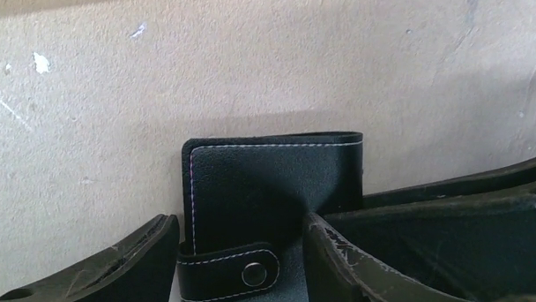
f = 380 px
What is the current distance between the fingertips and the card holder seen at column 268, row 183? 2.0 cm
